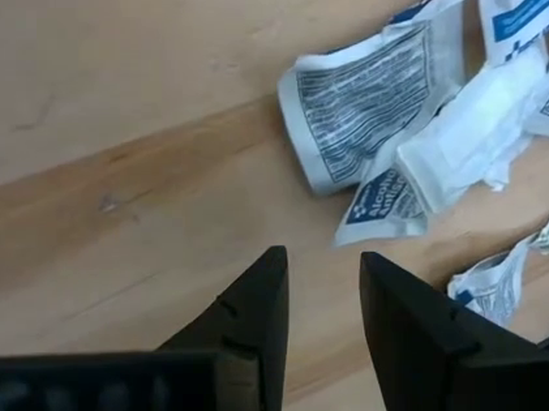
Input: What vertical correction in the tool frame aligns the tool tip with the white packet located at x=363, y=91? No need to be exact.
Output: up by 0.04 m
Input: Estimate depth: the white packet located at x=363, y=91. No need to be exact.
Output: approx. 0.10 m
